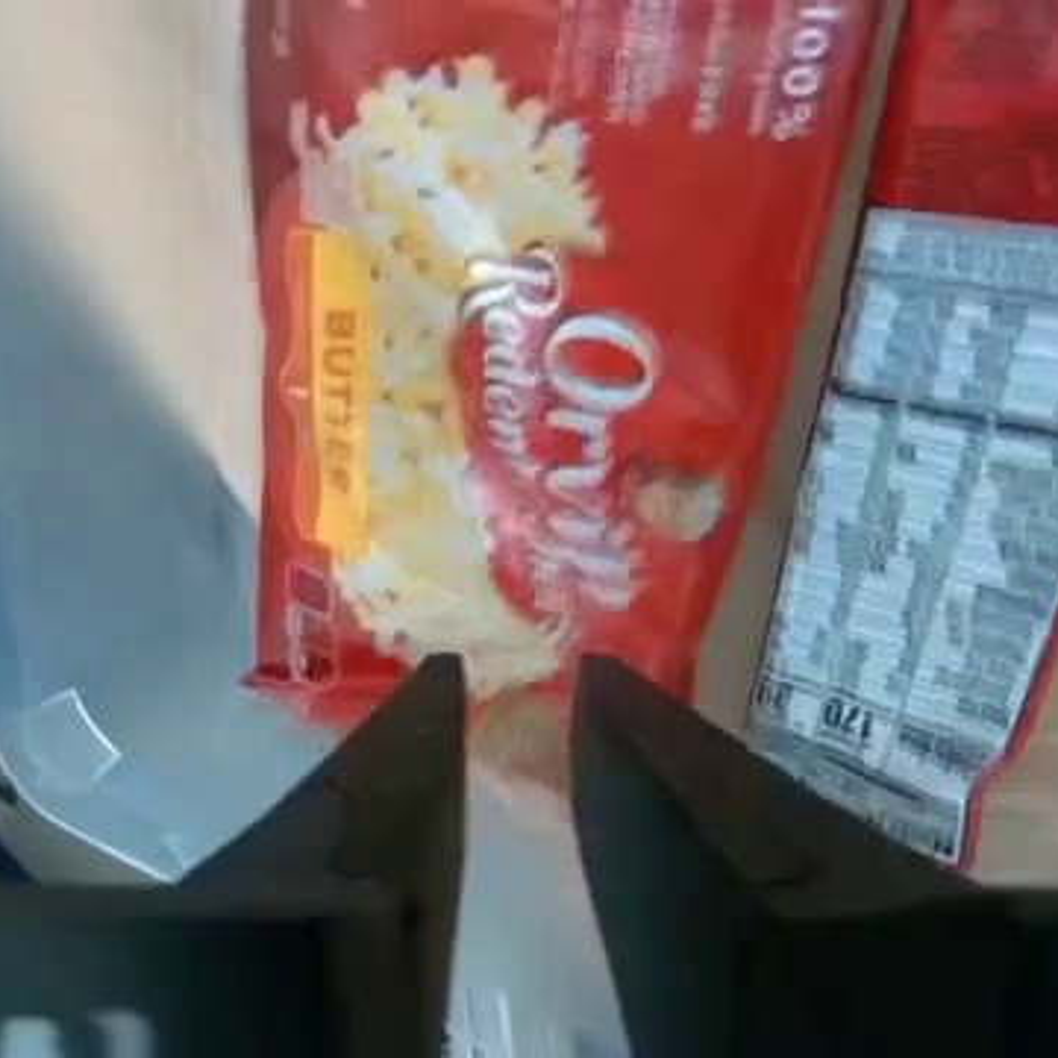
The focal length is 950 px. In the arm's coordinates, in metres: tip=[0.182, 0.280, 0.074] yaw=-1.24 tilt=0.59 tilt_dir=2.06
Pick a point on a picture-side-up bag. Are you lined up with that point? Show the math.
Picture-side-up bag: pixel (504, 412)
Spot straight below the gripper: (687, 521)
Error right in the picture ≈ -0.033 m
Error up in the picture ≈ 0.012 m
Picture right, in the arm's axes = (cos(yaw), sin(yaw)) = (cos(-1.24), sin(-1.24)) = (0.325, -0.946)
Picture up, in the arm's axes = (-sin(yaw), cos(yaw)) = (0.946, 0.325)
Move = error right · picture right + error up · picture up = -0.033 · (0.325, -0.946) + 0.012 · (0.946, 0.325) = (0.001, 0.035) m
New position = tip + move = (0.182, 0.280) + (0.001, 0.035) = (0.183, 0.315) m
Distance to move = √(0.001² + 0.035²) = 0.035 m
Lined up (within 0.02 m)? 0.035 ≥ 0.02, so no
